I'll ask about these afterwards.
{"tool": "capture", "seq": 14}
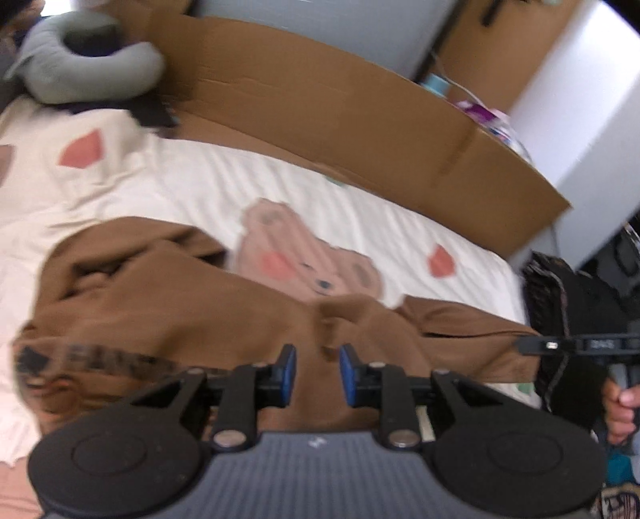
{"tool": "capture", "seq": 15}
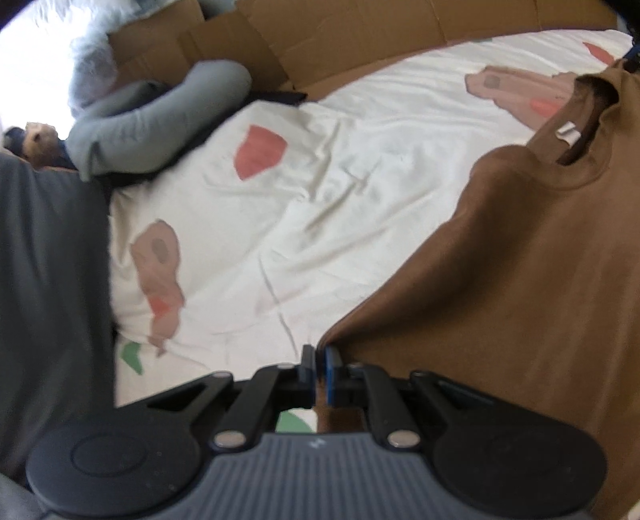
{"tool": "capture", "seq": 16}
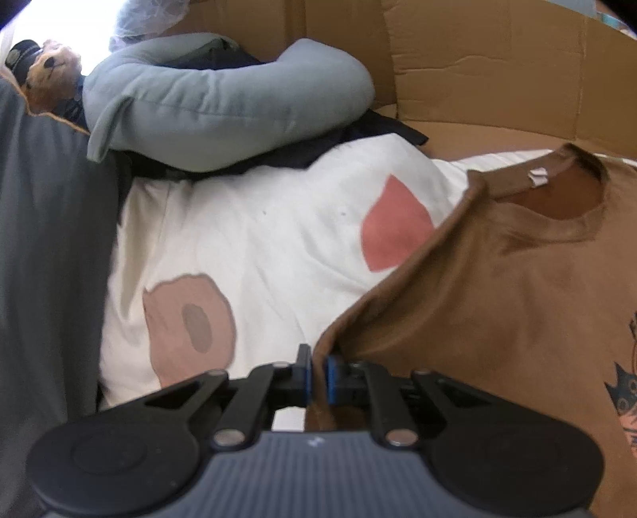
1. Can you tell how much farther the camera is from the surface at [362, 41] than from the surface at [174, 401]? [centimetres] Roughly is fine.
24
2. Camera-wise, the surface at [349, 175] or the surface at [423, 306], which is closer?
surface at [423, 306]
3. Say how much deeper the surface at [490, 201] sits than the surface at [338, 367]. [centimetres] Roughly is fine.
8
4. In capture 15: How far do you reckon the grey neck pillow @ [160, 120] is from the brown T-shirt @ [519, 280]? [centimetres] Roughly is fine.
40
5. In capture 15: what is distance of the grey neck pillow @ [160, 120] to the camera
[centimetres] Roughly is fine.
29
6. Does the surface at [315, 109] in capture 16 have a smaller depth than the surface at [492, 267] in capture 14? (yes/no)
yes
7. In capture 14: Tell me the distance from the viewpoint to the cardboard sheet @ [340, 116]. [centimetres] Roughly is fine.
46
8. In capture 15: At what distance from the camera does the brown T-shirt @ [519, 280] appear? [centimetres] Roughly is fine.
14
